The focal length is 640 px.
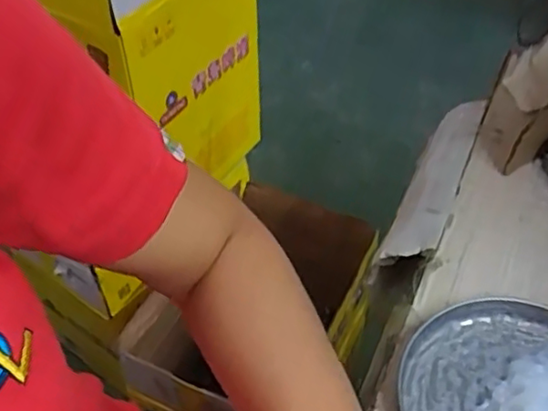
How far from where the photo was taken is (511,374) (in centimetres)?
38.2

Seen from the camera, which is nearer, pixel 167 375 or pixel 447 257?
pixel 447 257

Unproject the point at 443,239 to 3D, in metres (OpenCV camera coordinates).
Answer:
(0.127, 0.025, 0.471)

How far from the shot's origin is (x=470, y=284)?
0.436 metres

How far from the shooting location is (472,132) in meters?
0.559

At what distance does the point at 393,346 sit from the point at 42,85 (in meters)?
0.276

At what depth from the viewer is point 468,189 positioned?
0.509 metres

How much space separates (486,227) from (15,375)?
35.8cm

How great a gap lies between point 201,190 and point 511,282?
8.94 inches

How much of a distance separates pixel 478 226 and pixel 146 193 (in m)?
0.291

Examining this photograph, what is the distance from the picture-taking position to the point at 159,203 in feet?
0.930

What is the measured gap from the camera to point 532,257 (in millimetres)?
450

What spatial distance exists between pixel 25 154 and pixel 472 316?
30.6cm

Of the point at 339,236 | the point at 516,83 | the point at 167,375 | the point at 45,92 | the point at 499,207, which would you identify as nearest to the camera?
the point at 45,92

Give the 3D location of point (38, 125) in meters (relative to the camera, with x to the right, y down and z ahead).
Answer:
(-0.083, -0.028, 0.231)

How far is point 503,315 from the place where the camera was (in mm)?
420

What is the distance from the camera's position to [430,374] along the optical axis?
39.5 centimetres

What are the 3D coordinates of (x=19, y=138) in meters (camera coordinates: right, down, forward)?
(-0.088, -0.023, 0.225)

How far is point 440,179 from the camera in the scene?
52.6 centimetres

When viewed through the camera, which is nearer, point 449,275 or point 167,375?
point 449,275

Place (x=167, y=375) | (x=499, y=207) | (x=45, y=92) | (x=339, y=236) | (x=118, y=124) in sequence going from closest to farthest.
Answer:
(x=45, y=92), (x=118, y=124), (x=499, y=207), (x=167, y=375), (x=339, y=236)

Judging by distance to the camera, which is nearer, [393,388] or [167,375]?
[393,388]

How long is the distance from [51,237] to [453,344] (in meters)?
0.269
